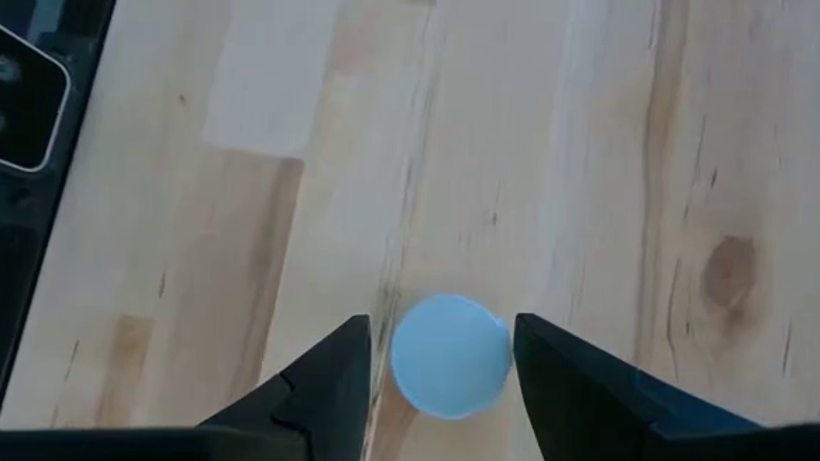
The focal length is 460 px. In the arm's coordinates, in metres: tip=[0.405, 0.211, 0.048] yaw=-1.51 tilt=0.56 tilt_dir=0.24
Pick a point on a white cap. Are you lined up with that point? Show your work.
White cap: pixel (452, 354)
Spot straight below the gripper: (450, 333)
Error right in the picture ≈ 0.001 m
Error up in the picture ≈ -0.005 m
Picture right, in the arm's axes = (cos(yaw), sin(yaw)) = (cos(-1.51), sin(-1.51)) = (0.061, -0.998)
Picture up, in the arm's axes = (-sin(yaw), cos(yaw)) = (0.998, 0.061)
Move = error right * picture right + error up * picture up = 0.001 * (0.061, -0.998) + (-0.005) * (0.998, 0.061) = (-0.005, -0.001) m
Target = tip + move = (0.405, 0.211) + (-0.005, -0.001) = (0.400, 0.210) m
Length of the move = sqrt((-0.005)^2 + (-0.001)^2) = 0.005 m
Lined up (within 0.02 m)? 0.005 < 0.02, so yes
